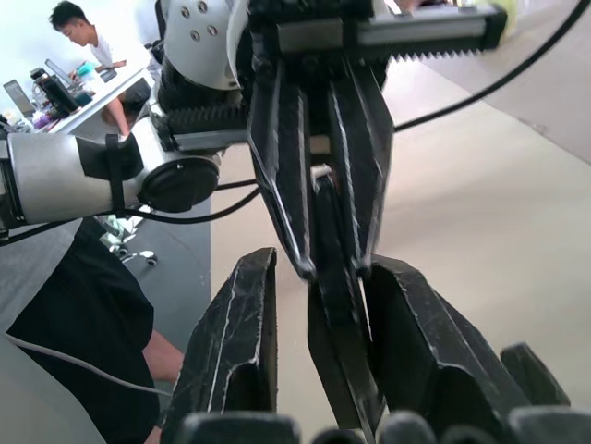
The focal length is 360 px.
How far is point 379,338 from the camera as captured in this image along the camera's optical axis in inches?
3.14

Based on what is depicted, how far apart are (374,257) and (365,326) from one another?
1.6 centimetres

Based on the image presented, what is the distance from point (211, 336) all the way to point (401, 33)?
0.093 m

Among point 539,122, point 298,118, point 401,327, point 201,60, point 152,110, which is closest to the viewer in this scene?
point 401,327

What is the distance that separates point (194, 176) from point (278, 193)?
21.4 cm

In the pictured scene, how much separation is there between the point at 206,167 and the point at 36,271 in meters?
0.554

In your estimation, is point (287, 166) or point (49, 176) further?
point (49, 176)

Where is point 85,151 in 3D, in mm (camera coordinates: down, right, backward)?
(-53, -161, -276)

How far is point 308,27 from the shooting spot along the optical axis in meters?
0.100

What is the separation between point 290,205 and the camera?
0.082 m

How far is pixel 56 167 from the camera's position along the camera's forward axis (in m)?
0.260

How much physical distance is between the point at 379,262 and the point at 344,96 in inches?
2.01

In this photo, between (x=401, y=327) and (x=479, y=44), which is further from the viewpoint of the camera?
(x=479, y=44)

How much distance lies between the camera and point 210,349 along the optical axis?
6.2 centimetres

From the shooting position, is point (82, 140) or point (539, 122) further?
point (539, 122)

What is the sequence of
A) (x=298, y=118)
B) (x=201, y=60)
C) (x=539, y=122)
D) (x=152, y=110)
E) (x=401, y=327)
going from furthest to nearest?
(x=539, y=122) → (x=152, y=110) → (x=201, y=60) → (x=298, y=118) → (x=401, y=327)

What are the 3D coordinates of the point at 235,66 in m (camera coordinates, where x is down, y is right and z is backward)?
(-0.048, -0.018, -0.112)

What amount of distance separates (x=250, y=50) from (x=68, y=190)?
0.221 m

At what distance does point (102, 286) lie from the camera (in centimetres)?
86.5

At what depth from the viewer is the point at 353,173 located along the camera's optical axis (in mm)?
85

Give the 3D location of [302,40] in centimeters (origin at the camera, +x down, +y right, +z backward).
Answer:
(-5.1, 0.2, -10.3)

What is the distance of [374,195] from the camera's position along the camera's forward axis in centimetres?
8.3

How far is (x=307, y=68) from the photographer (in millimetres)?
106
